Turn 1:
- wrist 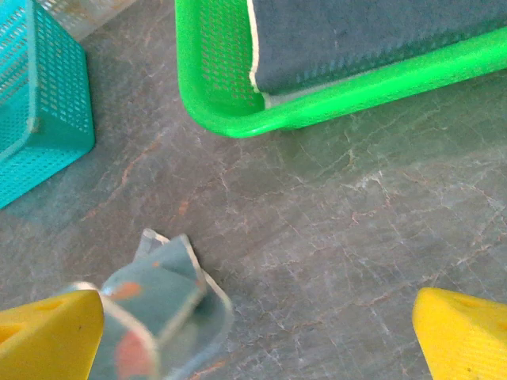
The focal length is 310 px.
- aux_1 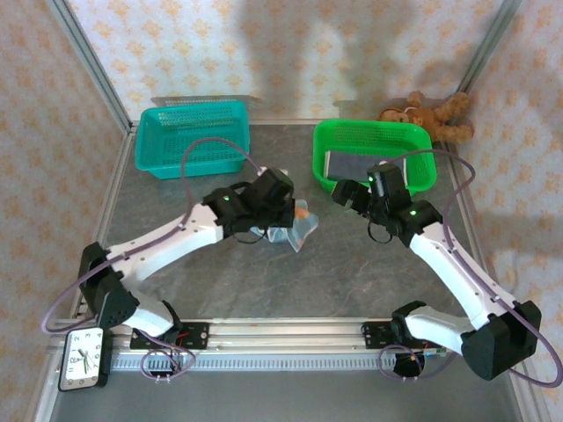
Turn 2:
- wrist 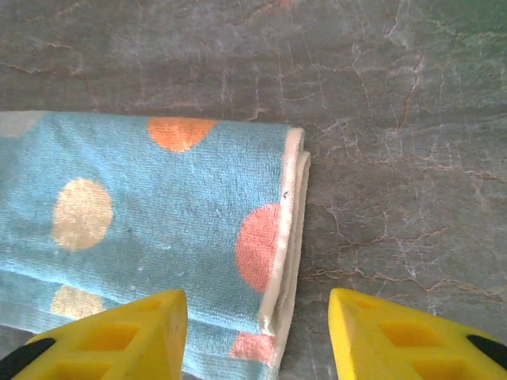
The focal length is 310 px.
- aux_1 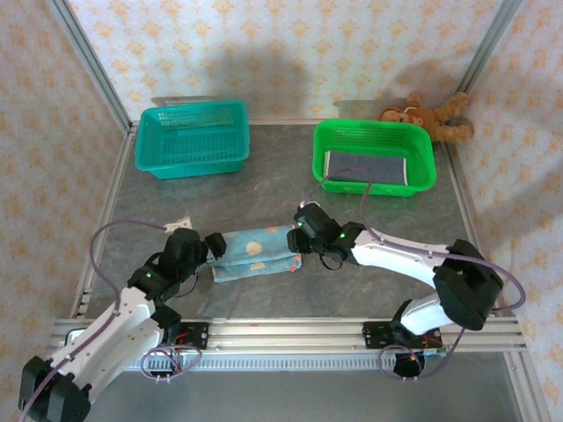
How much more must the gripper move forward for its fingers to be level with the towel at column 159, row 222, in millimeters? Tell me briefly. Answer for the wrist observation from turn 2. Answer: Close to 79 millimetres.
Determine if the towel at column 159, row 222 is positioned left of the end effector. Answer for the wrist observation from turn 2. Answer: Yes
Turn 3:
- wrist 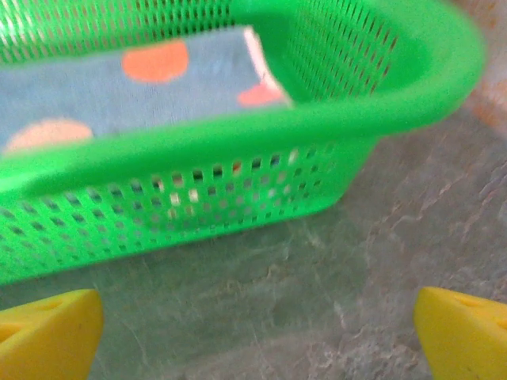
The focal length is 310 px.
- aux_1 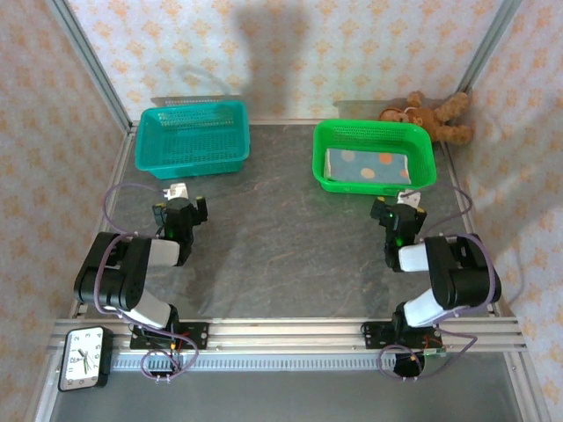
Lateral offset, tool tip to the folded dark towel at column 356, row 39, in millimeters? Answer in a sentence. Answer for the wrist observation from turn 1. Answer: That's 82 millimetres right.
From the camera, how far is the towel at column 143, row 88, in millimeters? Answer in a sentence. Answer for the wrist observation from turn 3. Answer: It's roughly 189 millimetres from the lens.
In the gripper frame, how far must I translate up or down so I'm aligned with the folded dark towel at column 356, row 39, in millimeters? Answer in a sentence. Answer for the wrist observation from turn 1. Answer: Offset is 71 millimetres up.
